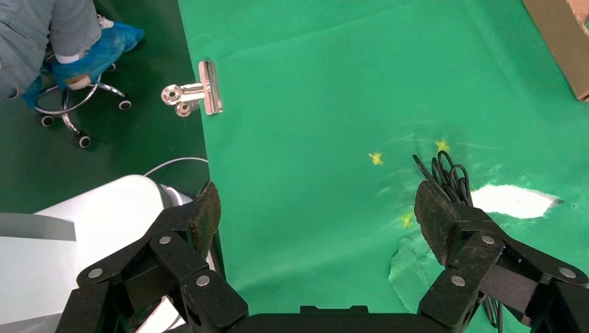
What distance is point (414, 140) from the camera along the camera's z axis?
31.4cm

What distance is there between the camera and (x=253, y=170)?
0.323 metres

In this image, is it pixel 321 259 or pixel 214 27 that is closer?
pixel 321 259

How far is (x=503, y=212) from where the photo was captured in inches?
11.20

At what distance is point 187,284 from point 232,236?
0.758 feet

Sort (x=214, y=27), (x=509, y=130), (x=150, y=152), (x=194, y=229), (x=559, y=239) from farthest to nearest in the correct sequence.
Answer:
1. (x=150, y=152)
2. (x=214, y=27)
3. (x=509, y=130)
4. (x=559, y=239)
5. (x=194, y=229)

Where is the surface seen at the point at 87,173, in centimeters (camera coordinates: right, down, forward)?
(-83.9, 1.3, 120.7)

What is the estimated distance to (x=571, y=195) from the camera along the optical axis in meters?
0.282

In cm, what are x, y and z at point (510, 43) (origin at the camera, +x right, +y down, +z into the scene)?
(24.0, -14.2, 33.5)

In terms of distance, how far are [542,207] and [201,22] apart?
1.426ft

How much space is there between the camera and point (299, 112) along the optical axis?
13.30 inches

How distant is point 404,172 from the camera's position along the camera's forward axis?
0.306 metres

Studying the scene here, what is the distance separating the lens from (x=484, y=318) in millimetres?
261

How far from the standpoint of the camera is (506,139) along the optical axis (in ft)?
0.999

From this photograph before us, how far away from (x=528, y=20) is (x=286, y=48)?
0.913 feet

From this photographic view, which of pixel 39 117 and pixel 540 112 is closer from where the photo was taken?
pixel 540 112

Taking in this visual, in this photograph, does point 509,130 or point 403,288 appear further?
point 509,130

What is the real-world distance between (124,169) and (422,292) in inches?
48.12

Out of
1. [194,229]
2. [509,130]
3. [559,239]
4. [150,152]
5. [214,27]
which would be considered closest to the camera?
[194,229]

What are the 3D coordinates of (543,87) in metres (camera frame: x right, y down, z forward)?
(0.260, -0.087, 0.316)

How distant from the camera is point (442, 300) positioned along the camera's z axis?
7.3cm

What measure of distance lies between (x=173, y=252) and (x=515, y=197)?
0.315 meters

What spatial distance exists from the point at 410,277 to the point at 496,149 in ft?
0.513
